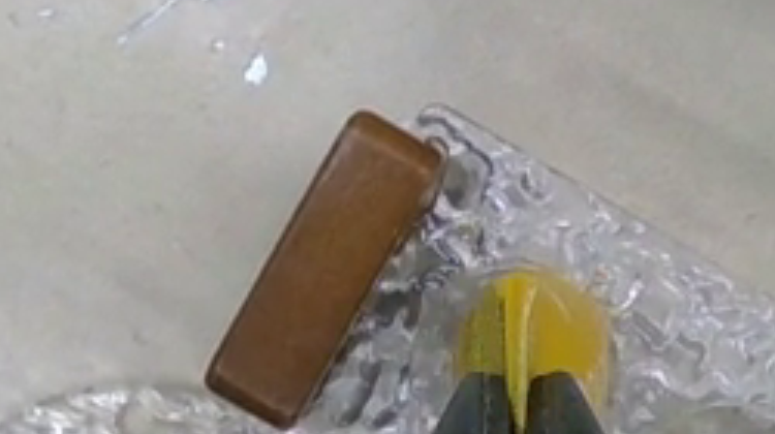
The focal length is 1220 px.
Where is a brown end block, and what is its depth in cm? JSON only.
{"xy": [367, 199], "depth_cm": 22.0}
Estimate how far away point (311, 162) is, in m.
0.298
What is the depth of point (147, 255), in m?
0.299
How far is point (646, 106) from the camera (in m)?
0.298
